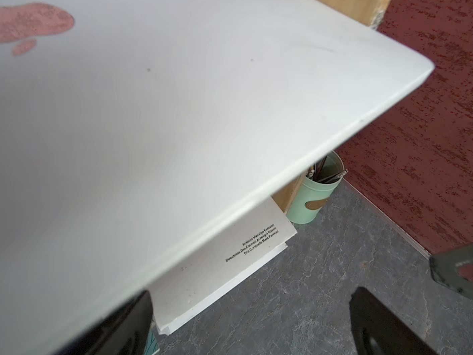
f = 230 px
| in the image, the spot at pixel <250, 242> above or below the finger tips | above |
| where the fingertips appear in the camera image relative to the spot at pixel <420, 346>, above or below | above |
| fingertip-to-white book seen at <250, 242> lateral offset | right by 0.001 m |
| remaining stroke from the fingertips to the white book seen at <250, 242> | 0.121 m |
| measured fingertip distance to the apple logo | 0.172 m |
